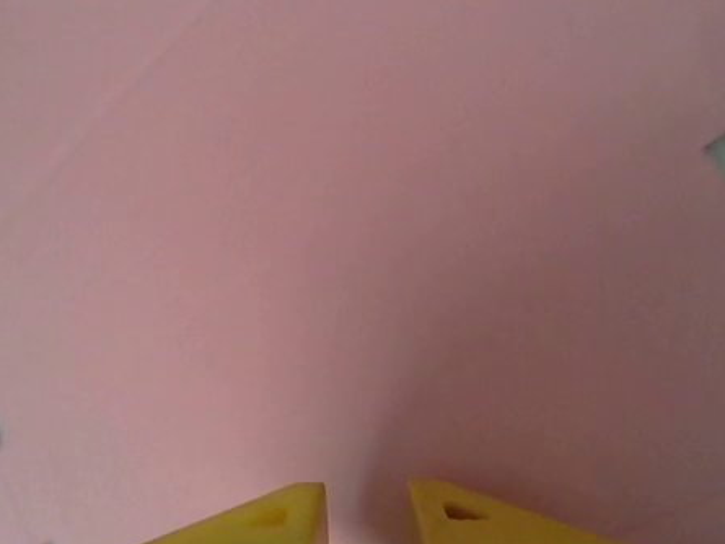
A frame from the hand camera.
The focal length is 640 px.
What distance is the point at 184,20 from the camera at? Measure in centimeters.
10.8
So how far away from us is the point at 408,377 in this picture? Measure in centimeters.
9.6
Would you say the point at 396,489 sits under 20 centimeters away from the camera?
Yes.
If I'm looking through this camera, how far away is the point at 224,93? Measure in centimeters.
10.5
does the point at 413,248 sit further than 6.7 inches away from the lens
No.
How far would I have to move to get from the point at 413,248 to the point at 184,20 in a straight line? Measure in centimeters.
5.6
